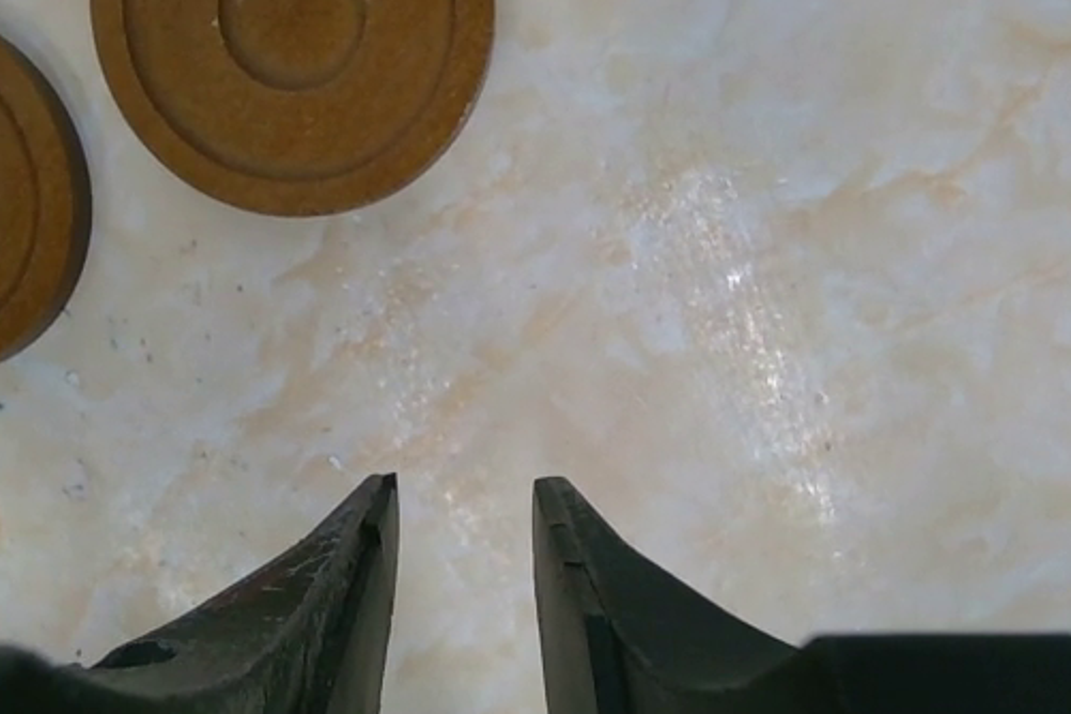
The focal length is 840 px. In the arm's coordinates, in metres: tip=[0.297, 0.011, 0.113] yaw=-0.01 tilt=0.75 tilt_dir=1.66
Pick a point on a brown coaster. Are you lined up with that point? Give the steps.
Brown coaster: pixel (293, 3)
Spot straight below the gripper: (497, 398)
Offset right in the image ≈ -0.056 m
Offset up in the image ≈ 0.108 m
Image right, in the arm's axes = (cos(yaw), sin(yaw)) = (cos(-0.01), sin(-0.01)) = (1.000, -0.010)
Image up, in the arm's axes = (-sin(yaw), cos(yaw)) = (0.010, 1.000)
Move = offset right × image right + offset up × image up = -0.056 × (1.000, -0.010) + 0.108 × (0.010, 1.000) = (-0.055, 0.109) m
Goal = tip + move = (0.297, 0.011) + (-0.055, 0.109) = (0.242, 0.120) m
Length of the move = √((-0.055)² + 0.109²) = 0.122 m
Lined up (within 0.02 m)? 0.122 ≥ 0.02, so no
